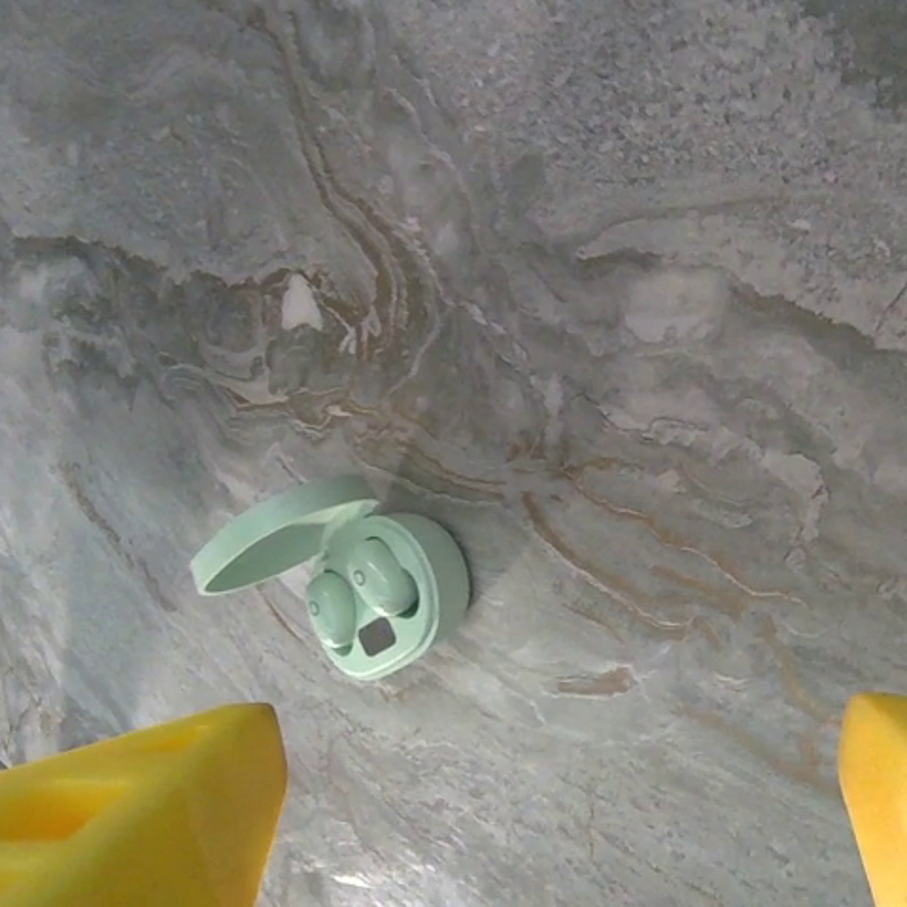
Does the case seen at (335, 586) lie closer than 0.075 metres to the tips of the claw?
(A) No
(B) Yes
A
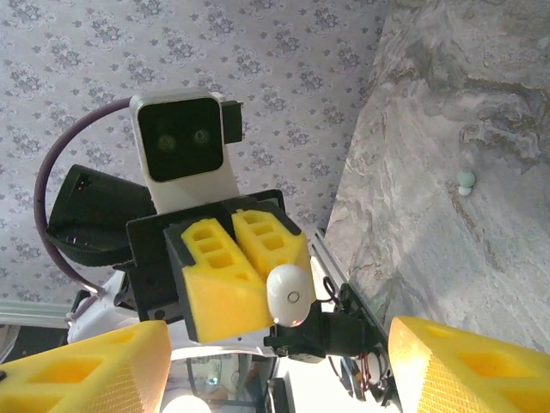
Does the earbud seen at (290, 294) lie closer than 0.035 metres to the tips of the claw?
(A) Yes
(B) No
A
